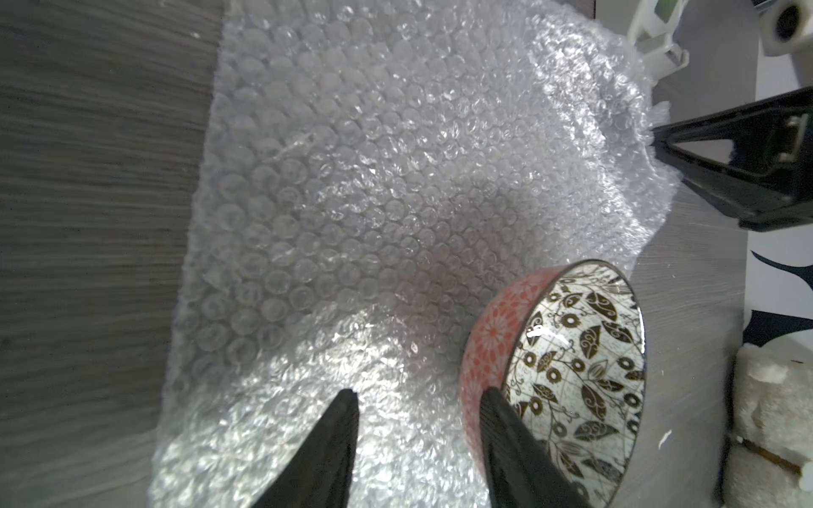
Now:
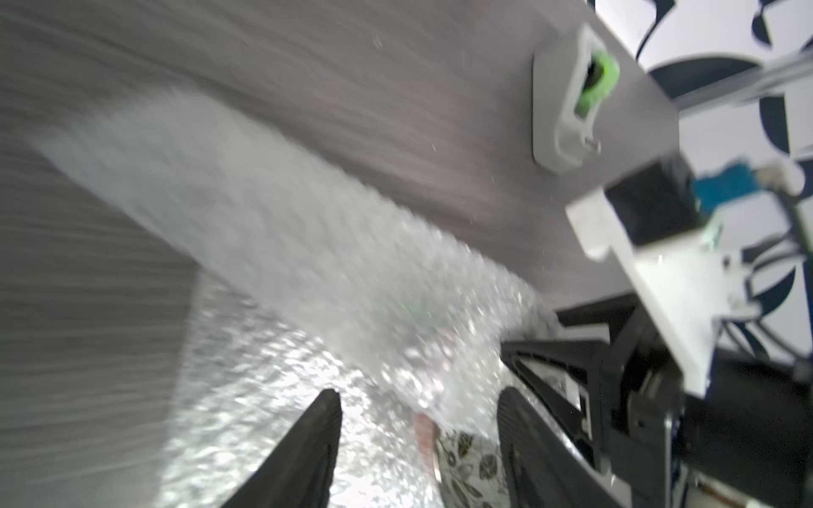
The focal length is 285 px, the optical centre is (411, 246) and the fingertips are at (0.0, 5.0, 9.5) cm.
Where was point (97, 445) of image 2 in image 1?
[67, 466]
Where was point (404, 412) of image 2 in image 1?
[445, 387]
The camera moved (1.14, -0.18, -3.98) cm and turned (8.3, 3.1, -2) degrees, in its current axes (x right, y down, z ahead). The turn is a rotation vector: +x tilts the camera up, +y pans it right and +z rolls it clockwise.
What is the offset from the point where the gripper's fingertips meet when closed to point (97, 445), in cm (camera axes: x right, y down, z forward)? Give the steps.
In image 1: (67, 466)
Lens distortion: small
With the camera's turn undone = (67, 466) rotated by (-8.3, -3.1, 2) degrees = (-39, 547)
Disparity in x = -39 - 97 = -136 px
Pixels from centre = -39 - 411 = -450 px
Depth = (focal length * move right - pixels from centre * move ahead) / disparity = (285 * 1.14 - (-450) * (-3.98)) / (-136) = (324.9 - 1791) / (-136) = -1466.1 / (-136) = 10.8 cm
Right of the camera: about -11.9 cm
Down from the camera: about 7.1 cm
From the fingertips = (right, down, depth) - fingertips = (-11.9, 7.1, 10.8) - (0.0, 5.0, 9.5) = (-11.9, 2.1, 1.3) cm
Between the fingers? no
